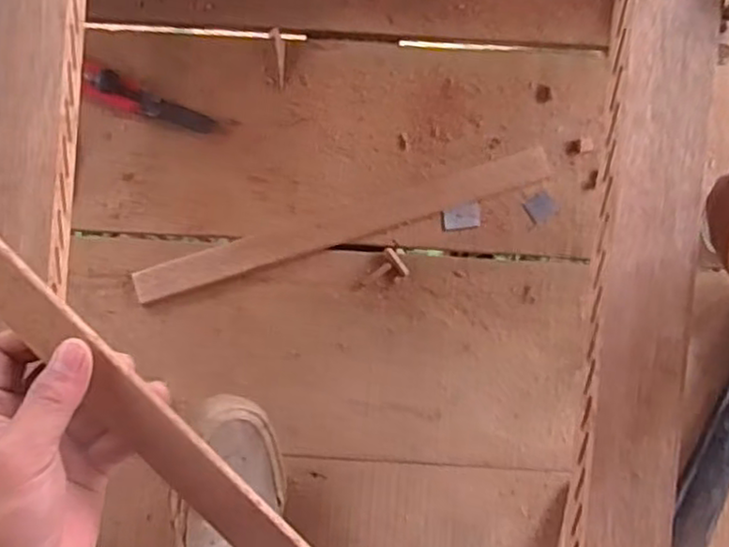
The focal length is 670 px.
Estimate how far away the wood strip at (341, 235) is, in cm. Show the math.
Opposite edges: (135, 291), (549, 164)
Physical size ≈ 39.8 cm
Size in pixels = √((549 - 135)² + (291 - 164)²) = 433 px
Distance from the camera = focal length × physical size / size in pixels = 670 × 39.8 / 433 = 61.6 cm
